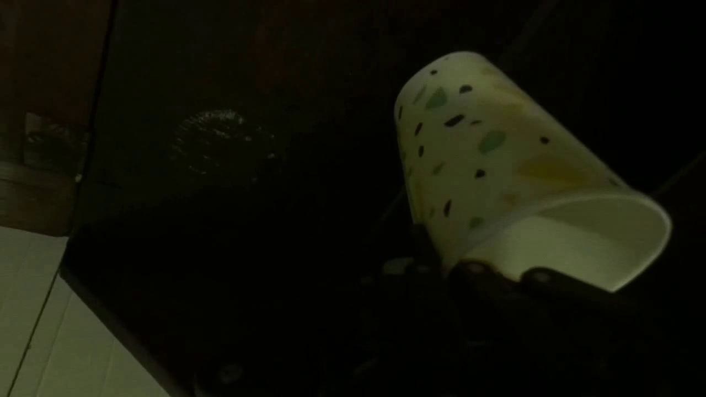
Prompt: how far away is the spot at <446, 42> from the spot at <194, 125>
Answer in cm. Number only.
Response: 16.9

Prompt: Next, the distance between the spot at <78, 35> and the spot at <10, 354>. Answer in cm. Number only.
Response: 46.9

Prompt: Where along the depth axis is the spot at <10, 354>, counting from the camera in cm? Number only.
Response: 48.5

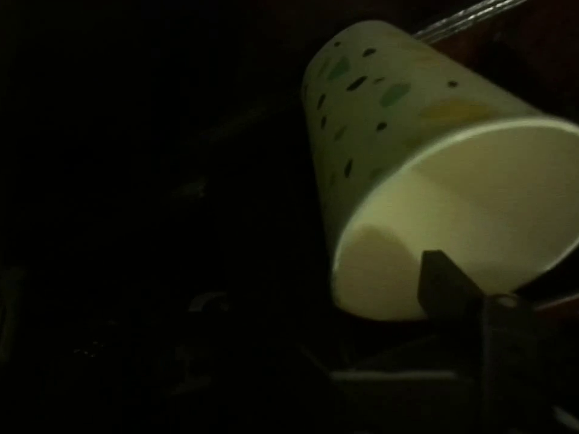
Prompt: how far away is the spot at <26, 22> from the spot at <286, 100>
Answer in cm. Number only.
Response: 11.7

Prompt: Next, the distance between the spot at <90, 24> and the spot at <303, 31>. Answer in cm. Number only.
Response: 8.9

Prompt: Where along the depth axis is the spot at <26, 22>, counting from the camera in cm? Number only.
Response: 16.6

